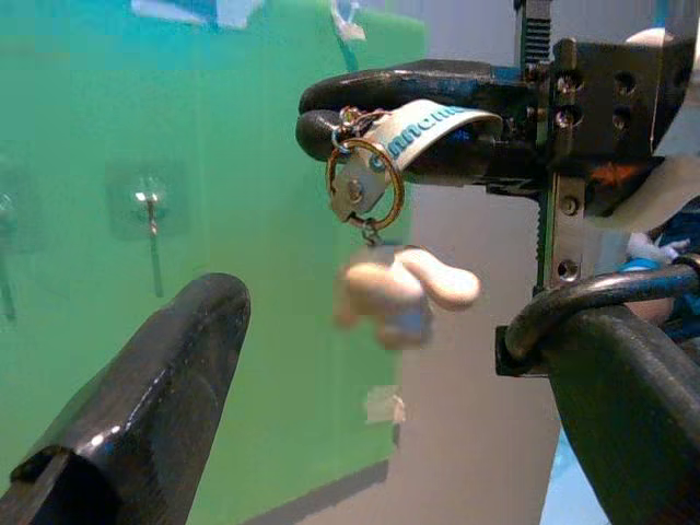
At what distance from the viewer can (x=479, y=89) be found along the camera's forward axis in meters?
0.134

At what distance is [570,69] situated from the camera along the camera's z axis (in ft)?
0.397

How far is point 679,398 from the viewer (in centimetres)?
6.1

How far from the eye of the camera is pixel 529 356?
9.5cm

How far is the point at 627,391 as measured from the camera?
0.225ft

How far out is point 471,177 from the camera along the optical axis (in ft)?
0.457

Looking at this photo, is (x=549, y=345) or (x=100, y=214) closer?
(x=549, y=345)

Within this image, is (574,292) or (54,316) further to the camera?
(54,316)

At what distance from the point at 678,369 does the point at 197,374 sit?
0.074 metres

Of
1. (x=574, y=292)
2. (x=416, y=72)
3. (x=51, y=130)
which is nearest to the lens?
(x=574, y=292)

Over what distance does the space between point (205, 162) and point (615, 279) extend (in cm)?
31.6

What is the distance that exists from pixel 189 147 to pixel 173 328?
294 mm

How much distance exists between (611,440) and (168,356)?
7.2 centimetres

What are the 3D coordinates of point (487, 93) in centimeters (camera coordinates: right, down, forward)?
(4.0, -5.2, 13.4)

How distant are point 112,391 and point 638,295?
0.092m

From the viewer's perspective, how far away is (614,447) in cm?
7.1

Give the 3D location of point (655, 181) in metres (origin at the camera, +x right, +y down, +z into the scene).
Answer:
(0.090, -0.025, 0.131)

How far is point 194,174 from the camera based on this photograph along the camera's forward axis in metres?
0.339

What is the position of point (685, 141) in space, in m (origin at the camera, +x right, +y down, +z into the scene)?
(0.089, -0.033, 0.118)

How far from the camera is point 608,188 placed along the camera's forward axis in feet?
0.441

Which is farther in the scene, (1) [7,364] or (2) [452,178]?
(1) [7,364]

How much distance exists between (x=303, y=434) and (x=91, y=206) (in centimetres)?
30.5

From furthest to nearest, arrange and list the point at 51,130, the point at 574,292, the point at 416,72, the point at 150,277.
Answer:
1. the point at 150,277
2. the point at 51,130
3. the point at 416,72
4. the point at 574,292
